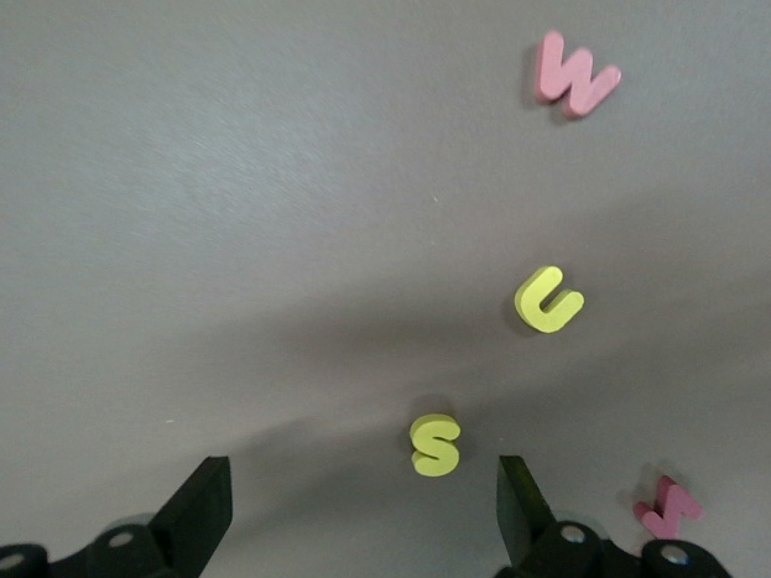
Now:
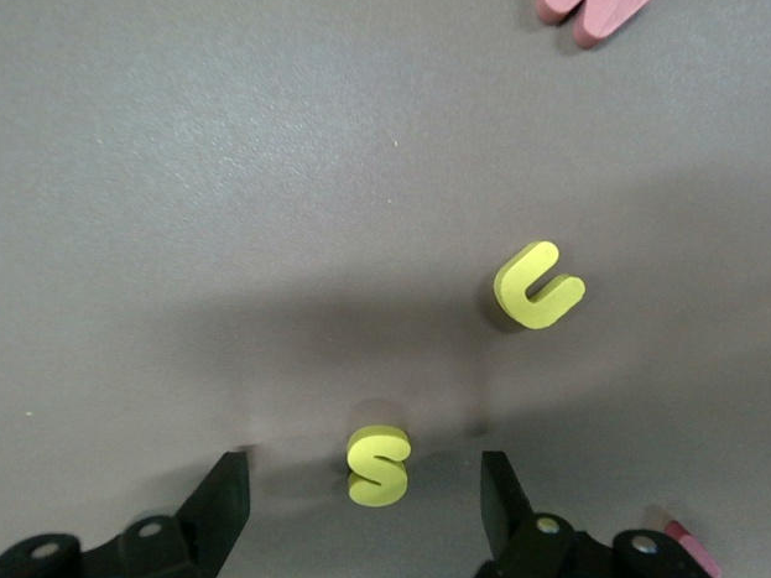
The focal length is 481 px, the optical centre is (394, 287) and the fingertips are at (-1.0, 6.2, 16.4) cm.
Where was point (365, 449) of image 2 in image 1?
[425, 432]
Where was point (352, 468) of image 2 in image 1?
[416, 447]
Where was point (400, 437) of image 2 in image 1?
[451, 422]
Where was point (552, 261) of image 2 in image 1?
[558, 281]
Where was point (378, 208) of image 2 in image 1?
[422, 248]
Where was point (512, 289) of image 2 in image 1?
[529, 303]
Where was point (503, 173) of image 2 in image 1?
[516, 216]
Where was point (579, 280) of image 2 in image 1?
[579, 293]
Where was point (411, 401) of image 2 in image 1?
[457, 394]
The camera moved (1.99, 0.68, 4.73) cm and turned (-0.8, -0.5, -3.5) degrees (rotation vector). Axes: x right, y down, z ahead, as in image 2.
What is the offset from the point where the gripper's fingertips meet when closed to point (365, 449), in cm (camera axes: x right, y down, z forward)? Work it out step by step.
In image 1: (425, 432)
Lens distortion: small
With the camera's turn undone = (425, 432) rotated by (0.8, 0.5, 3.5) degrees = (420, 427)
Parallax in x = 420 - 365 = 55 px
Pixels from centre = 420 - 394 = 26 px
Depth = (focal length * move right - pixels from centre * move ahead) / parallax = (481 * 1.99 - 26 * 4.73) / 55 = (957.19 - 122.98) / 55 = 834.21 / 55 = 15.2 cm
Right of the camera = (x - centre x) * depth / focal length = (365 - 394) * 15.2 / 481 = -0.9 cm
Down from the camera = (y - centre y) * depth / focal length = (449 - 287) * 15.2 / 481 = 5.1 cm
From the fingertips = (right, down, depth) - fingertips = (-0.9, 5.1, 15.2) - (-1.0, 6.2, 16.4) = (0.1, -1.1, -1.2) cm
If I closed now, would that point be between the fingertips? maybe
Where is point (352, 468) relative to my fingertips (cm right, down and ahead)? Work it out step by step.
In image 1: (416, 447)
Lens distortion: small
With the camera's turn undone = (416, 447) rotated by (0.8, 0.5, 3.5) degrees = (411, 441)
Parallax in x = 411 - 352 = 59 px
Pixels from centre = 411 - 394 = 17 px
Depth = (focal length * move right - pixels from centre * move ahead) / parallax = (481 * 1.99 - 17 * 4.73) / 59 = (957.19 - 80.41) / 59 = 876.78 / 59 = 14.9 cm
Right of the camera = (x - centre x) * depth / focal length = (352 - 394) * 14.9 / 481 = -1.3 cm
Down from the camera = (y - centre y) * depth / focal length = (468 - 287) * 14.9 / 481 = 5.6 cm
From the fingertips = (right, down, depth) - fingertips = (-1.3, 5.6, 14.9) - (-1.0, 6.2, 16.4) = (-0.3, -0.6, -1.5) cm
If I closed now, would that point be between the fingertips? yes
